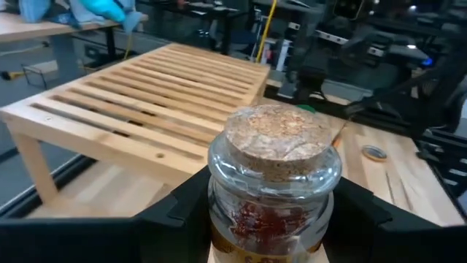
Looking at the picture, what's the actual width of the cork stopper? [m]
roughly 0.030 m
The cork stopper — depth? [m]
Depth: 0.070 m.
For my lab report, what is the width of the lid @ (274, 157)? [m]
Approximately 0.038 m.
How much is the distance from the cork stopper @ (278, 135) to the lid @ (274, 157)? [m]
It's about 0.009 m.
